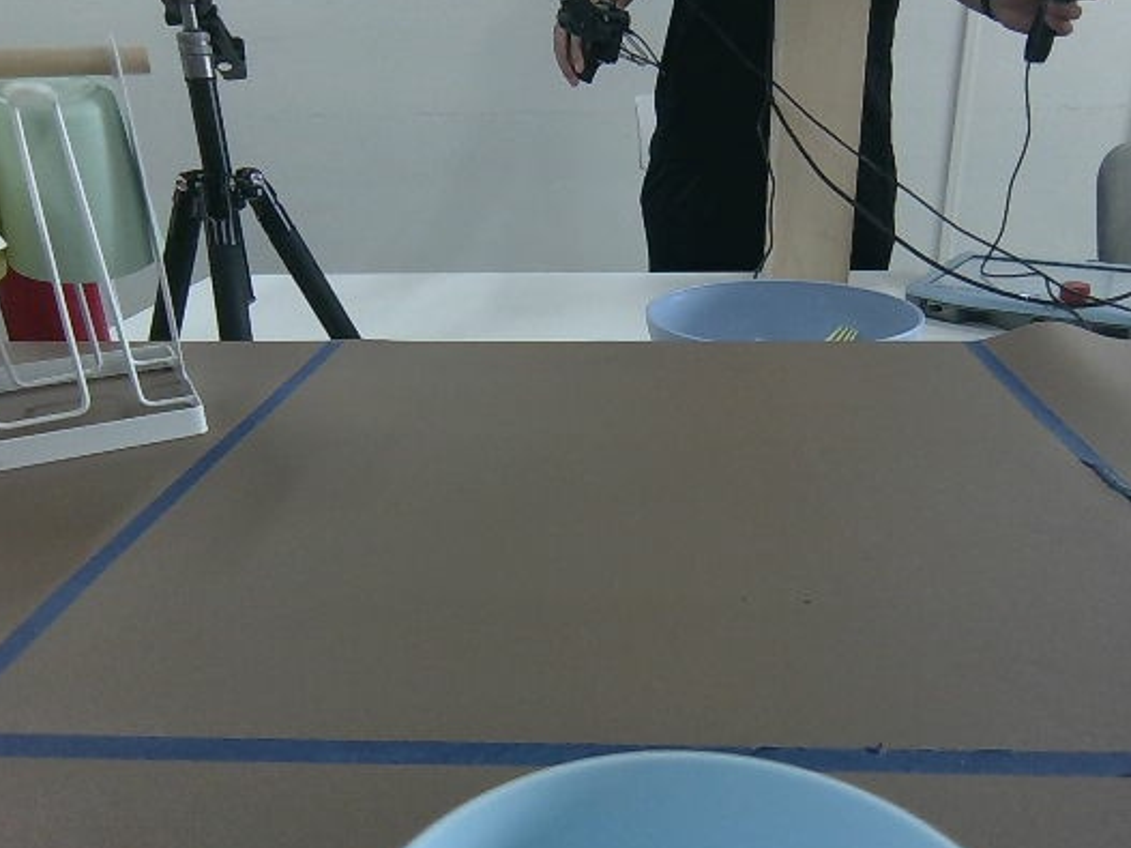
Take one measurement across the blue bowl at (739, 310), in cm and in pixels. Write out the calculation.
Actual span ≈ 19.4 cm
Edge pixels: (647, 310), (919, 310)
Span in pixels = 919 - 647 = 272 px
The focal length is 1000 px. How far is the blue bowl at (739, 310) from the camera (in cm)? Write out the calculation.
Distance from the camera = focal length * actual span / span in pixels = 1000 * 19.4 / 272 = 71.3 cm
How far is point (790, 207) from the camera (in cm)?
113.9
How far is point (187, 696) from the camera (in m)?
0.297
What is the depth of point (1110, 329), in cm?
94.2
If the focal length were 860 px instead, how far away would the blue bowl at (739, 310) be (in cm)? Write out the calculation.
Distance from the camera = focal length * actual span / span in pixels = 860 * 19.4 / 272 = 61.3 cm
